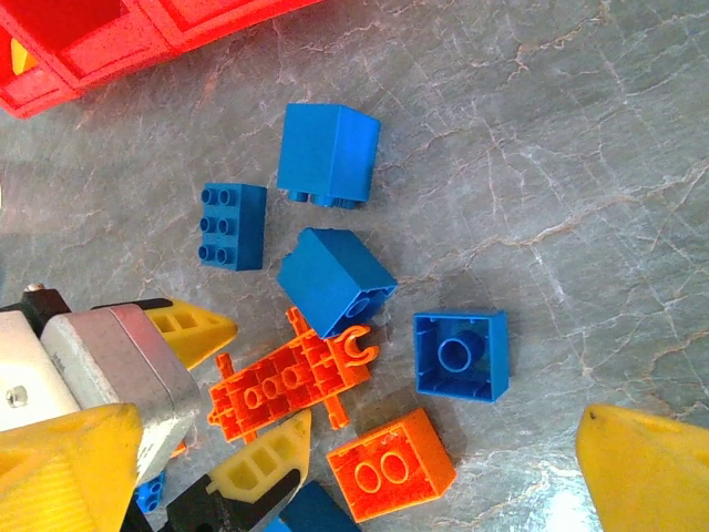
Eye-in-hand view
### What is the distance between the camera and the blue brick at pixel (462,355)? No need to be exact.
169 millimetres

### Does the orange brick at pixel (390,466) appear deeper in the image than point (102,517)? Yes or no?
Yes

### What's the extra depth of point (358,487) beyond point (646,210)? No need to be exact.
48 millimetres

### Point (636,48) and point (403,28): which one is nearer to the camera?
Point (636,48)

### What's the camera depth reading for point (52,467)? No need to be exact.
67 millimetres

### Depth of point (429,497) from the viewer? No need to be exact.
172 millimetres

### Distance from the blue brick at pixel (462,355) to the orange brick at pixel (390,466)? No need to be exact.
59 millimetres

